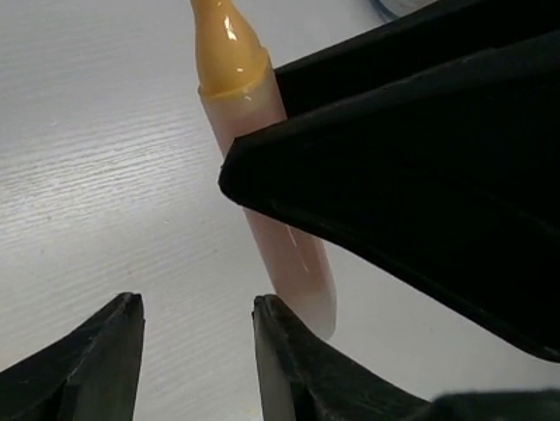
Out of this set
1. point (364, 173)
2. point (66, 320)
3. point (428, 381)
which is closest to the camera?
point (364, 173)

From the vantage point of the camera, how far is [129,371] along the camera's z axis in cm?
12.5

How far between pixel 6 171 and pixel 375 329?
0.292 metres

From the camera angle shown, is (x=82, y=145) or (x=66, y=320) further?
(x=82, y=145)

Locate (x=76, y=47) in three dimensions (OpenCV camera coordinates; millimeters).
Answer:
(-138, -111, 365)

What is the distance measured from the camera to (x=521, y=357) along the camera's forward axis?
522 millimetres

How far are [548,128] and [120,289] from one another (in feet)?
0.940

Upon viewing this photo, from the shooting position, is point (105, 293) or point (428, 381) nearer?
point (105, 293)

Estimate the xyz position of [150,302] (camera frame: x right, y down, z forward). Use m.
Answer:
(-0.083, 0.059, 0.343)

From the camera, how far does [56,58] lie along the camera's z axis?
35.5 cm

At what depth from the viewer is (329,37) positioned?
0.500 metres

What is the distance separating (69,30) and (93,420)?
1.109 feet

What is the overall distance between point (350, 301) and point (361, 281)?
0.021m

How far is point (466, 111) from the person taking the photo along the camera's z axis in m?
0.097

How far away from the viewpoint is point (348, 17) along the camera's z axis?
52.1 cm

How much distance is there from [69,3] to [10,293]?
20.4cm

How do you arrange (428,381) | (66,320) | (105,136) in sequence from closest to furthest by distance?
(66,320)
(105,136)
(428,381)

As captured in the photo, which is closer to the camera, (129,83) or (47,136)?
(47,136)

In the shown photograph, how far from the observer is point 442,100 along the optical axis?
0.317 feet

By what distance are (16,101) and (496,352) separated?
0.442 m

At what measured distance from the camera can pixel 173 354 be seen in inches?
13.46

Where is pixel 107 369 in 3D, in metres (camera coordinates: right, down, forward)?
(-0.033, 0.030, 0.100)

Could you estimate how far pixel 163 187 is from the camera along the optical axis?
371 millimetres
